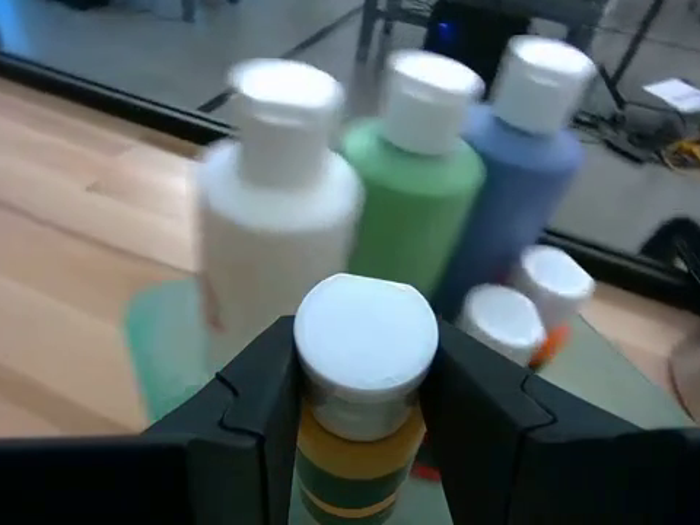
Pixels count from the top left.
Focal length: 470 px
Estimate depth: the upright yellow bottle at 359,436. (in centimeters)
roughly 9.3 cm
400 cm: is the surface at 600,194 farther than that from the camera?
no
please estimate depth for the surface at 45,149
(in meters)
roughly 0.356 m
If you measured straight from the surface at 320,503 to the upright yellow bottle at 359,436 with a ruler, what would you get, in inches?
roughly 1.5 in
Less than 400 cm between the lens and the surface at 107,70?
yes
